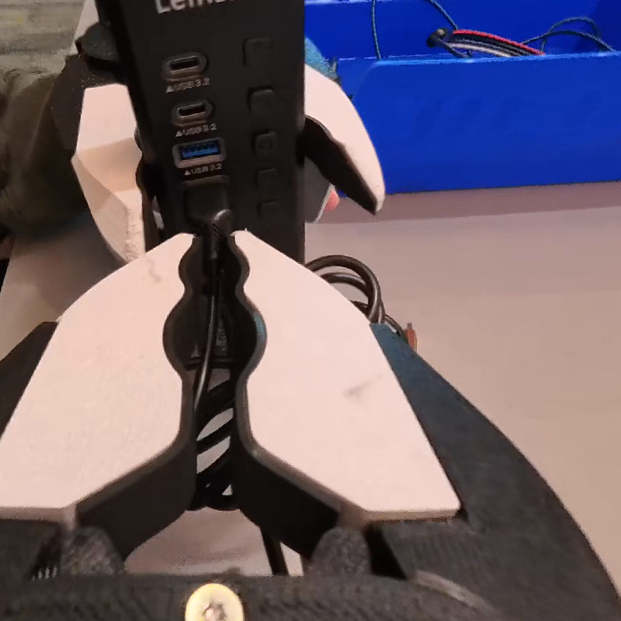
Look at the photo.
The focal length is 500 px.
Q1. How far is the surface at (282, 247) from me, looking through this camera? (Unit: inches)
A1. about 7.0 in

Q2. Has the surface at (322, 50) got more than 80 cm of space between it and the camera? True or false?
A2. false

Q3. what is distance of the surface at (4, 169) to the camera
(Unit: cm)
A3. about 26.4 cm

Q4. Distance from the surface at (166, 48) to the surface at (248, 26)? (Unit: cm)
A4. about 2.3 cm

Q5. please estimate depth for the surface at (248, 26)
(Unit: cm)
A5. about 12.5 cm

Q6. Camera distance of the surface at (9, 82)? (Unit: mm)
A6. about 253 mm

